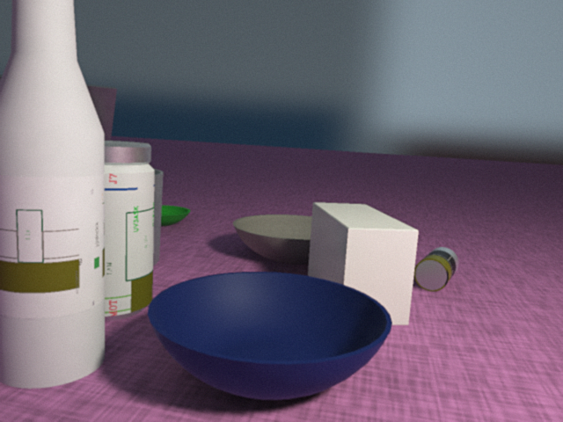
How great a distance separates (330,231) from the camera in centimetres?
40.4

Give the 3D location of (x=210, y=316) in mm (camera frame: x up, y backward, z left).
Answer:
(-72, -324, 49)

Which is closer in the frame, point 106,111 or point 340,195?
point 106,111

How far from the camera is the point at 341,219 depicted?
15.25 inches

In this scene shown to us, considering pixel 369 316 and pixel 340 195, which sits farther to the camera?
pixel 340 195

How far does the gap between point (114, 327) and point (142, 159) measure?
0.402 feet

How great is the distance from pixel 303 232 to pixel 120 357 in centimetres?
35.1

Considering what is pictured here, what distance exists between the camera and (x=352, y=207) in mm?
454

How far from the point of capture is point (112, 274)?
0.338 m

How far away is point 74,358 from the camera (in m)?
0.263

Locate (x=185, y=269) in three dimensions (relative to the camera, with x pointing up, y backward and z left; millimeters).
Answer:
(-60, -486, 99)

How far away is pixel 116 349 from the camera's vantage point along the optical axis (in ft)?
1.001

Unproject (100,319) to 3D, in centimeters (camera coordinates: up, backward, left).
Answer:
(-6.4, -27.9, 10.7)

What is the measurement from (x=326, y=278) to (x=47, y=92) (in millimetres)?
261

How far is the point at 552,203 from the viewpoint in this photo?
49.95 inches

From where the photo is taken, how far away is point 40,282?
0.247 meters

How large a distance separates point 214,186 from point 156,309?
3.068 ft

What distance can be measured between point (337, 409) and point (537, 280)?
37.3 centimetres

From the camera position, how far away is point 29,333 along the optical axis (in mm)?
250

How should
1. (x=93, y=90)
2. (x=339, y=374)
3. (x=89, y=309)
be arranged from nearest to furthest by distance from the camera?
(x=339, y=374) → (x=89, y=309) → (x=93, y=90)

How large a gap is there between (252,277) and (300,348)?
65mm

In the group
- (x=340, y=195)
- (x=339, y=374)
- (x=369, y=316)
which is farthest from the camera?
(x=340, y=195)
